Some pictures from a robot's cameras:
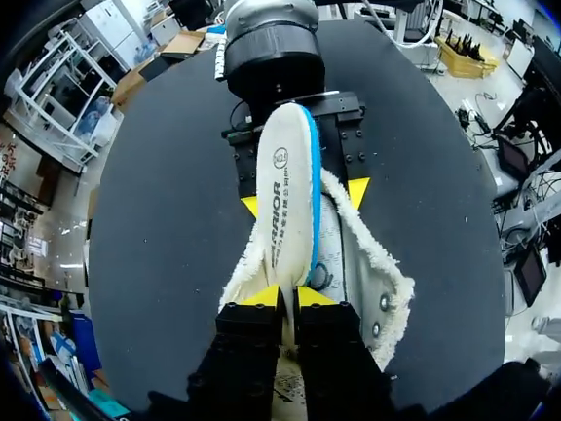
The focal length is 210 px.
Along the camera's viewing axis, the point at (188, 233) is 22.9 centimetres out.
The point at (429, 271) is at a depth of 15.8 centimetres.
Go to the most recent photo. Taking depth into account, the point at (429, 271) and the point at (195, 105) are 41.7 centimetres apart.
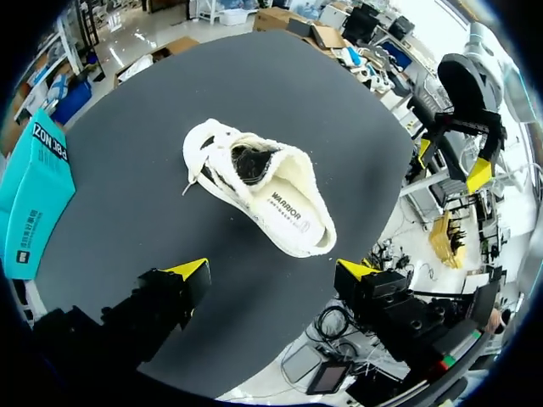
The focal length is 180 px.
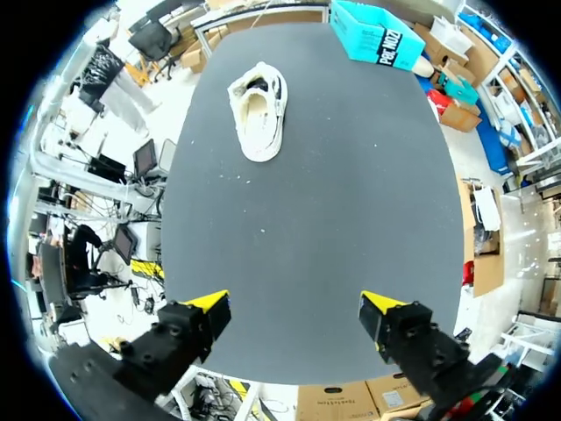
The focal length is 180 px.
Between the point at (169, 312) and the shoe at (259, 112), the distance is 37.2 centimetres.
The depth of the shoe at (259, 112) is 32.0 centimetres.
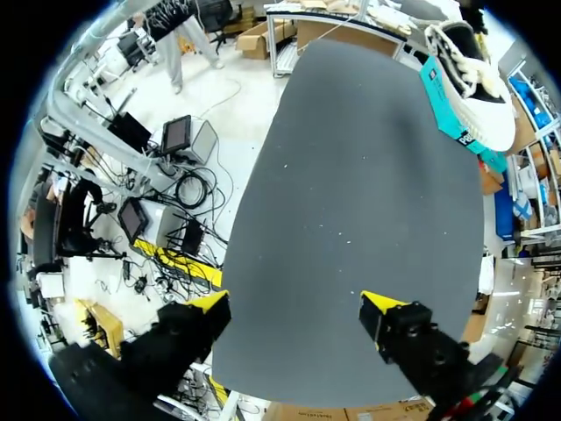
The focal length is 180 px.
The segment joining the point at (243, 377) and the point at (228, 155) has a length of 113.0 centimetres.
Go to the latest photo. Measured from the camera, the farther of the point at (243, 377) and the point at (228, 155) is the point at (228, 155).
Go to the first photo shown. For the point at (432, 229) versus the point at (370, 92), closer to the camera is the point at (432, 229).
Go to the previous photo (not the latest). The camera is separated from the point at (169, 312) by 6.1 centimetres.
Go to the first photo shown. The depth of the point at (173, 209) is 24.5 centimetres.
